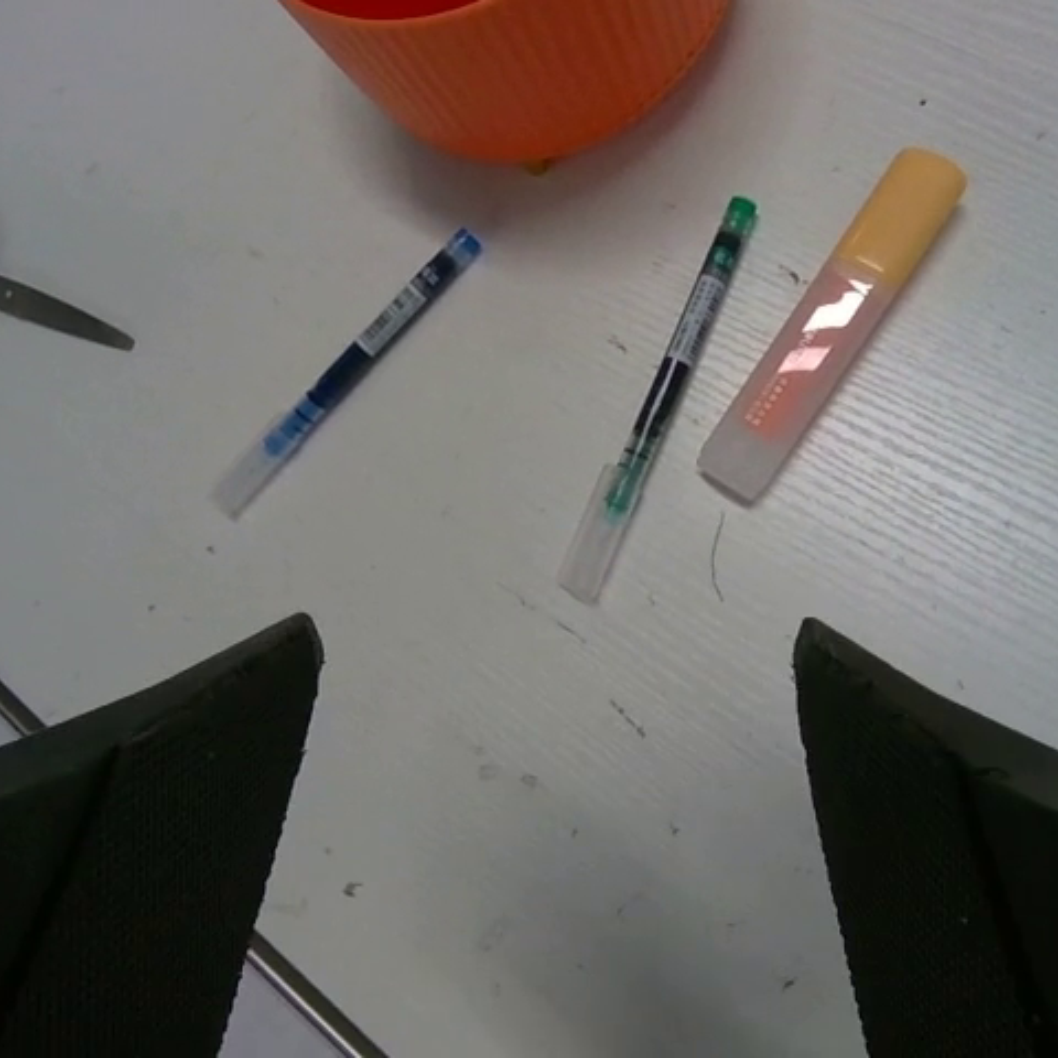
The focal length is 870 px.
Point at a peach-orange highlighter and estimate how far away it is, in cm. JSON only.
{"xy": [895, 225], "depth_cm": 25.9}
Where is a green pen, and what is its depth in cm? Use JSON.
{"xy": [602, 527], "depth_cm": 29.0}
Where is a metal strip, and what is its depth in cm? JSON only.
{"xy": [294, 986], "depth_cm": 30.5}
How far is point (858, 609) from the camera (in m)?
0.264
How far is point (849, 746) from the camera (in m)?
0.119
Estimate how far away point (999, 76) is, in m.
0.270
